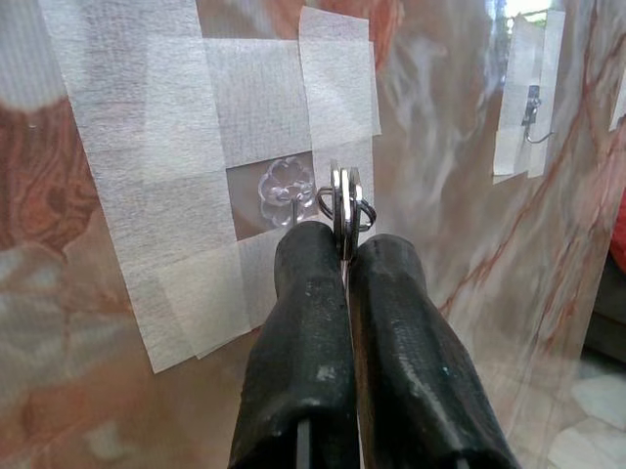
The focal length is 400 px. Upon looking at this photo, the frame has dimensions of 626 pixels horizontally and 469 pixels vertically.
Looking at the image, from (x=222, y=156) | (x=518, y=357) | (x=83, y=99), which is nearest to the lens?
(x=83, y=99)

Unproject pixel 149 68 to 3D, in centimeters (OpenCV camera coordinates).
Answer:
(-3.8, -3.8, 9.1)

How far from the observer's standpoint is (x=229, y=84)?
0.105 metres

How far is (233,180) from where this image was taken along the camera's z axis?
11.2 cm

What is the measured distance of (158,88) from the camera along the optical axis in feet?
0.305

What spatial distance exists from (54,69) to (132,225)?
1.43 inches

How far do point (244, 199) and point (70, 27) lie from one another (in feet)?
0.184

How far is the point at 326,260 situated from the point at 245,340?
0.054 meters

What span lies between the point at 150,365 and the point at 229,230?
0.043 meters

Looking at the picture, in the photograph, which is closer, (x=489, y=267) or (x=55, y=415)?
(x=55, y=415)

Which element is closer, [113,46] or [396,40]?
[113,46]

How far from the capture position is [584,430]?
1018 mm

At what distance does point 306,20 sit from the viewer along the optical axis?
116 millimetres

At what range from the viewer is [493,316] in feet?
0.938

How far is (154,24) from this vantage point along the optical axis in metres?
0.089

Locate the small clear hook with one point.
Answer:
[285, 188]

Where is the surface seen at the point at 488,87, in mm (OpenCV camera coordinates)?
(87, -73, 197)

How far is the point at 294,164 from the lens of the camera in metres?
0.126
